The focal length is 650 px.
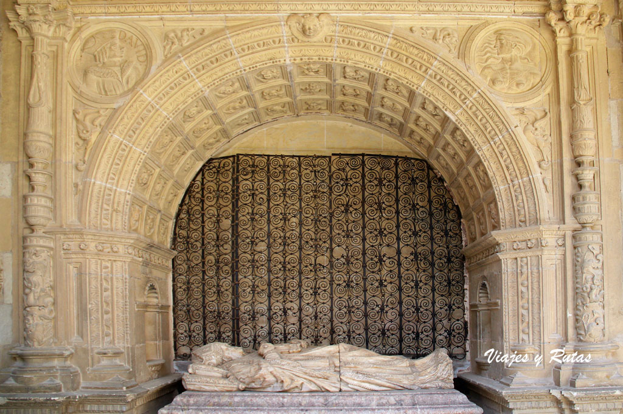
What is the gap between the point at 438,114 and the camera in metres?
7.83

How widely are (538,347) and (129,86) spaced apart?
5.37 meters

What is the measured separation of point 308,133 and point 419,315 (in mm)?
3021

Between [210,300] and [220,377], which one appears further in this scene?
[210,300]

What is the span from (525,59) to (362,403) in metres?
4.26

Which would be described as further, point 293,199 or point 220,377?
point 293,199

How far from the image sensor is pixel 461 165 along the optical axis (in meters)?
8.29

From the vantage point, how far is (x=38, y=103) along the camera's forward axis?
720 cm

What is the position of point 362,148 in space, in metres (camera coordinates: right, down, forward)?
(0.74, -0.84, 9.35)

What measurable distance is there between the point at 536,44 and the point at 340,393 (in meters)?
4.52

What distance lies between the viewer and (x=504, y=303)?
7.21 metres

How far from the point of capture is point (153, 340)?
830cm

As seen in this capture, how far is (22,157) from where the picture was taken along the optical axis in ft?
23.8

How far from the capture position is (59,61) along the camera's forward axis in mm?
7371

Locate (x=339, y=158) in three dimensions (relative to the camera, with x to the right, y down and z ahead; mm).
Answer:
(405, -697, 9336)

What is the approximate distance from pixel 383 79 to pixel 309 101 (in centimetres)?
140

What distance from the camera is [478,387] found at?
7.72 metres

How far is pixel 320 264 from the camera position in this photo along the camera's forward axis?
30.0 feet

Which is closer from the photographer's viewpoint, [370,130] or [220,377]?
[220,377]

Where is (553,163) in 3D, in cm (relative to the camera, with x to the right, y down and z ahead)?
(267, -48, 718)

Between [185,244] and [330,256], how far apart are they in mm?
2037
